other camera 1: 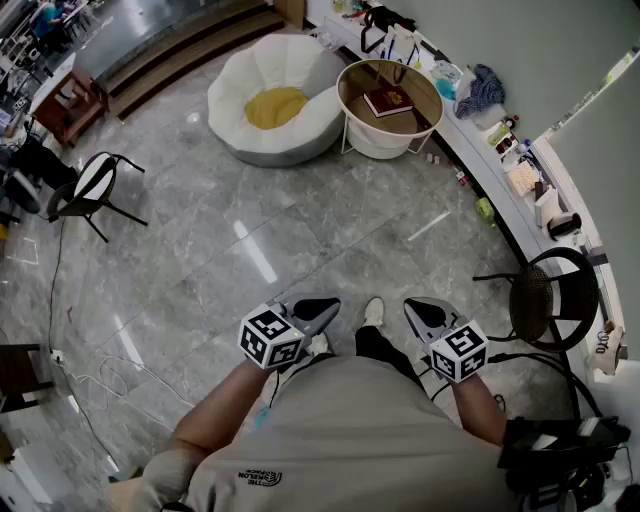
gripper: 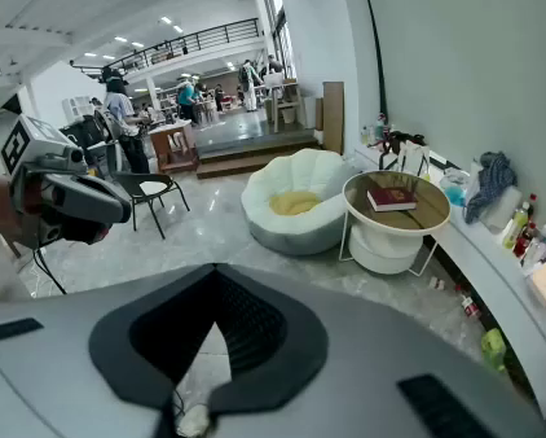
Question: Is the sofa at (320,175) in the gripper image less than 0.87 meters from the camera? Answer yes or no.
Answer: no

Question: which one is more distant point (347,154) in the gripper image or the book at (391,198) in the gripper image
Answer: point (347,154) in the gripper image

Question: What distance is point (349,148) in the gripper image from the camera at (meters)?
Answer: about 2.21 meters

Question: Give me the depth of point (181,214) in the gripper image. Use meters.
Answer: about 1.90 meters

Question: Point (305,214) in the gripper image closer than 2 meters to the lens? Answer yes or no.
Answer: yes

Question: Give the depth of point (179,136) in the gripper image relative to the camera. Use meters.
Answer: about 2.40 meters

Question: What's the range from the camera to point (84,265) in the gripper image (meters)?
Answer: about 1.31 meters

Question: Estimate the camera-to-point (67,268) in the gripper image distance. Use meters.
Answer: about 1.24 meters

